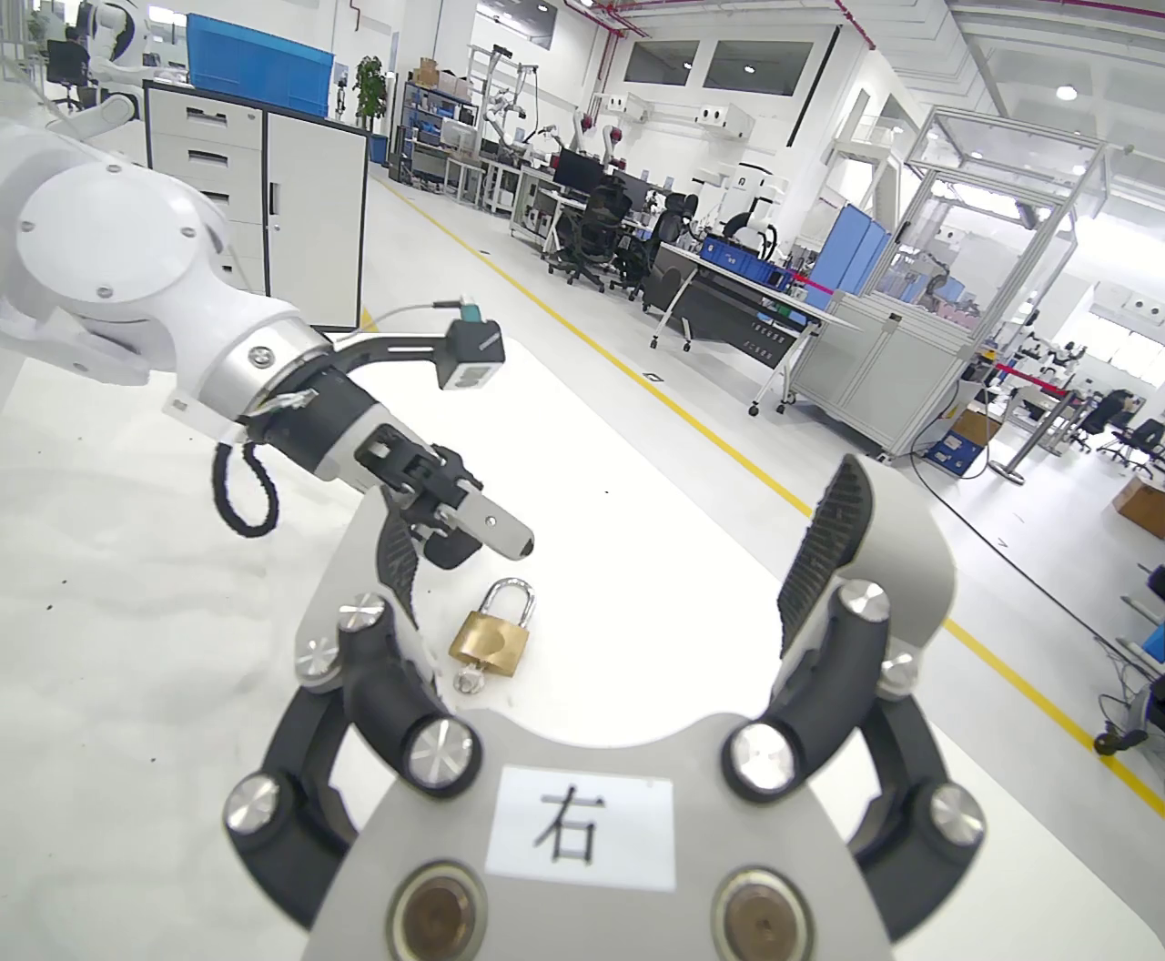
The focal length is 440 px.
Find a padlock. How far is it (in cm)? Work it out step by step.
Location: (487, 642)
Edges: (471, 612), (528, 635)
Apparent size = sqrt((528 - 471)^2 + (635 - 612)^2) = 61 px
Actual size ≈ 4.3 cm
Depth = focal length * actual size / apparent size = 440 * 4.3 / 61 = 31.0 cm
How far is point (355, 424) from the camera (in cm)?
23.0
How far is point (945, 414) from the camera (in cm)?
264.5
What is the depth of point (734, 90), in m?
5.37
